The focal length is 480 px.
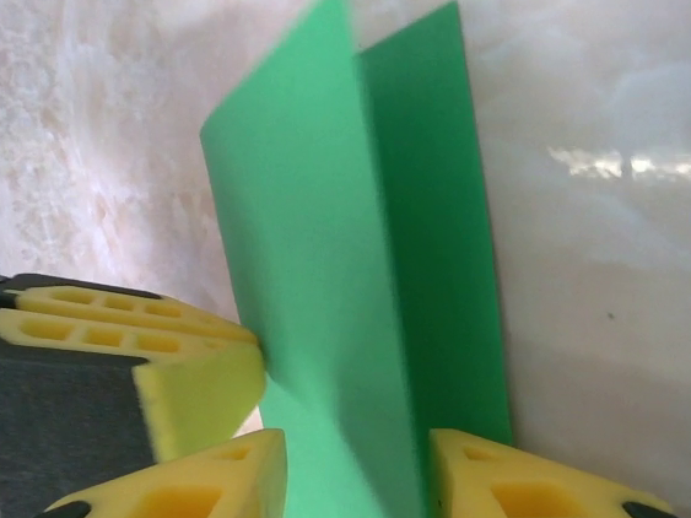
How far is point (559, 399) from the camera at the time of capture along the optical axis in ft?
0.276

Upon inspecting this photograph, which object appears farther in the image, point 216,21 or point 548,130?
point 216,21

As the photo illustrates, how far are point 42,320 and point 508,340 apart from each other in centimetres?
10.3

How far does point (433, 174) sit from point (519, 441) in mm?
54

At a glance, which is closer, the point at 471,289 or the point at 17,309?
the point at 471,289

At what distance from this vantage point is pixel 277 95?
0.118 meters

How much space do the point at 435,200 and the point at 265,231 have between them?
0.054 metres

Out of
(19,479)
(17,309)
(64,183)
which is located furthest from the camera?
(64,183)

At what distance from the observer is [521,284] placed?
0.086 m

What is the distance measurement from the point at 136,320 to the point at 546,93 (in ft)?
0.362

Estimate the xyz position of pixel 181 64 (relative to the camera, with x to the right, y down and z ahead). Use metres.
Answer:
(-0.053, -0.063, 0.158)

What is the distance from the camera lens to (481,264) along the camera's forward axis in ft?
0.295

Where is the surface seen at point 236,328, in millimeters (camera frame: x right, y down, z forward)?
(-32, 20, 141)

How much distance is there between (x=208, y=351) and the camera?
11.9 cm

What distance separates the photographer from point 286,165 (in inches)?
4.66

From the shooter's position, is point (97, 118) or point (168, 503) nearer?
point (168, 503)

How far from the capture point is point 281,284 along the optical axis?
130 millimetres

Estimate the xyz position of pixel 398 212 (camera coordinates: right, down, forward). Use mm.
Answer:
(11, -10, 102)

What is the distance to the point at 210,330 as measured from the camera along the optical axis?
0.439 ft

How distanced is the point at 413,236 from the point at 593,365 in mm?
41

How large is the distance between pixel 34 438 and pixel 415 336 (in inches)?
3.05

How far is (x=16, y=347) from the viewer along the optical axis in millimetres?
96

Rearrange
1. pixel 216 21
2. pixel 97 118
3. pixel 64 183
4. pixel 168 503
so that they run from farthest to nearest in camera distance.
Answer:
pixel 64 183 > pixel 97 118 > pixel 216 21 > pixel 168 503
